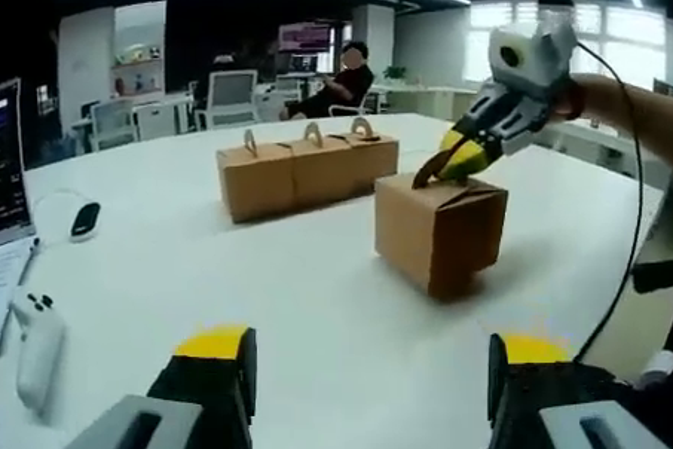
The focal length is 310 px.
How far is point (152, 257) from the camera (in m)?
0.31
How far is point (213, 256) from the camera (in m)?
0.33
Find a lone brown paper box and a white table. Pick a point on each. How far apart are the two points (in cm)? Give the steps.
Lone brown paper box: pixel (441, 231), depth ≈ 25.0 cm
White table: pixel (312, 315), depth ≈ 25.5 cm
Difference across the image ≈ 13.2 cm
Depth difference = 25.5 - 25.0 = 0.5 cm
Distance = √(difference across the image² + depth difference²) = √(13.2² + 0.5²) = 13.2 cm
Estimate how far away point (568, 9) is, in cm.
340.6
